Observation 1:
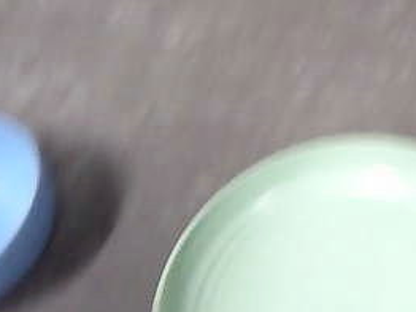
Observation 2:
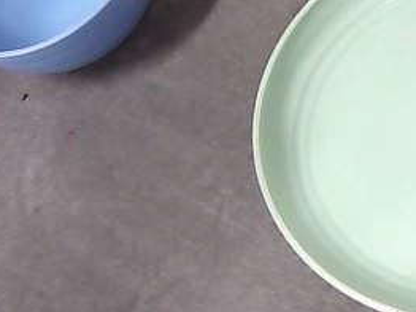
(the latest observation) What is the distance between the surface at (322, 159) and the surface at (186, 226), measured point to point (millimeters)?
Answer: 79
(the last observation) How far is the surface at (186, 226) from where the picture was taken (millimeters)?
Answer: 372
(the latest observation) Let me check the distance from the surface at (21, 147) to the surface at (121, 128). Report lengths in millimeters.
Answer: 63
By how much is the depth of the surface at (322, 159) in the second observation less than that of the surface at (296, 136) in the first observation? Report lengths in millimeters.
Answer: 108
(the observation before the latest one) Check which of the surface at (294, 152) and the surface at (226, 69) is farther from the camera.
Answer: surface at (226, 69)
